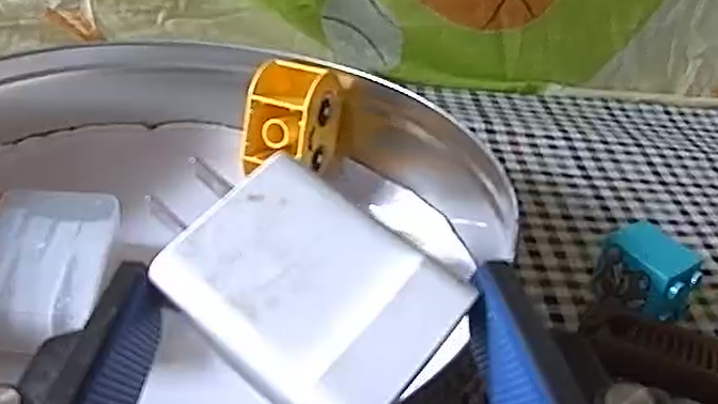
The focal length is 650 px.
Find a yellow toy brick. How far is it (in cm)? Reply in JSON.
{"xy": [293, 117], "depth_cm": 30.4}
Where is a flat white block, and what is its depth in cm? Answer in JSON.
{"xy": [287, 232], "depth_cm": 11.3}
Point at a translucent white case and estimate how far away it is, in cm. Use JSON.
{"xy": [36, 267], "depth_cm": 22.0}
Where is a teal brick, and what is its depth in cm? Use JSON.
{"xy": [645, 273], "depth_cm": 24.6}
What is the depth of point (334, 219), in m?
0.115
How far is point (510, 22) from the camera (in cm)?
46.1
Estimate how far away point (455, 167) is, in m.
0.272
